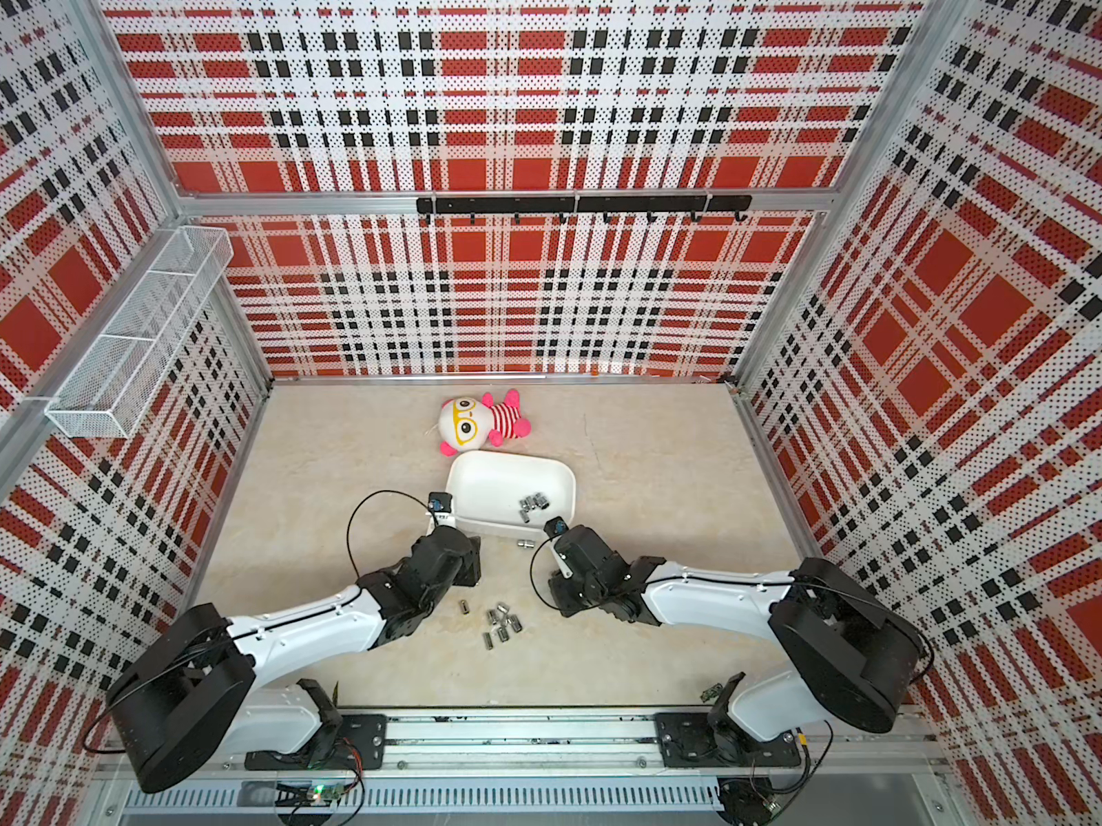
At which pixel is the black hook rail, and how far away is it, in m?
(470, 206), 0.898 m
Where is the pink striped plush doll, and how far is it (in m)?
(465, 423), 1.054 m
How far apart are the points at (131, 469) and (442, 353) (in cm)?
68.7
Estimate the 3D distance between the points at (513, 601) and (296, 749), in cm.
39.8
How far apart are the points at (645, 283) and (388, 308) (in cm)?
56.8
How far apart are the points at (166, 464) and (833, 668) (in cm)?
99.9
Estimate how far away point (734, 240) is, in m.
1.004
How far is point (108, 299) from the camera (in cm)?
75.3
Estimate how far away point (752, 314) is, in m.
1.138
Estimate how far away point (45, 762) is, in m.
0.647
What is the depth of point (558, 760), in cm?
73.8
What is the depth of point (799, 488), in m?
1.070
